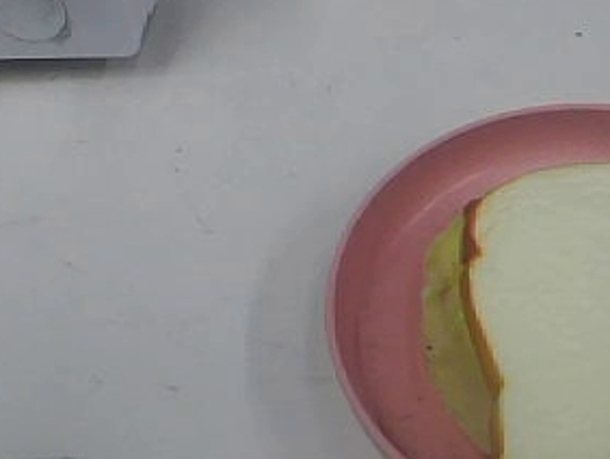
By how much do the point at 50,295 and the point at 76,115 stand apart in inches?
4.34

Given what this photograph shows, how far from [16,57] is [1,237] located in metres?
0.100

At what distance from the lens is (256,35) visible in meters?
0.566

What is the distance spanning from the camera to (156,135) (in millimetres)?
521

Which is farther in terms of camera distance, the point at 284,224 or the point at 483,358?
the point at 284,224

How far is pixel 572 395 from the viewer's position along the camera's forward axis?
1.142ft

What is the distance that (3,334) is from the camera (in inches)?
17.71

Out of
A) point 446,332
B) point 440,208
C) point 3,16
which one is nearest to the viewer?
point 446,332

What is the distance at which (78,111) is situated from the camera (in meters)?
0.537

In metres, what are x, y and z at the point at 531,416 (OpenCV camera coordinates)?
(0.074, 0.061, 0.346)

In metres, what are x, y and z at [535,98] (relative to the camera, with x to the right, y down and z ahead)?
(0.111, -0.063, 0.517)

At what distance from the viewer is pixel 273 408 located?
1.354 ft

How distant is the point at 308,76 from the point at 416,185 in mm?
113

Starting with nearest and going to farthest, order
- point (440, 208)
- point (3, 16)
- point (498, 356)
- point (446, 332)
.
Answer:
point (498, 356) < point (446, 332) < point (440, 208) < point (3, 16)

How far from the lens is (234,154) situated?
50.8 centimetres

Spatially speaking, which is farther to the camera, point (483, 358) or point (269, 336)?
point (269, 336)

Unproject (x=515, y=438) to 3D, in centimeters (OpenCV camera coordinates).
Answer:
(6.8, 6.7, 34.2)

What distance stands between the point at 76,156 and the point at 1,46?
0.068m

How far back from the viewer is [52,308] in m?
0.456

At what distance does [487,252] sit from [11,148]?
0.811ft

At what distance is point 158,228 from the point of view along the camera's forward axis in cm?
48.1

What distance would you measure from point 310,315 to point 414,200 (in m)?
0.066

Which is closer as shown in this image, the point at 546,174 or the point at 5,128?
the point at 546,174
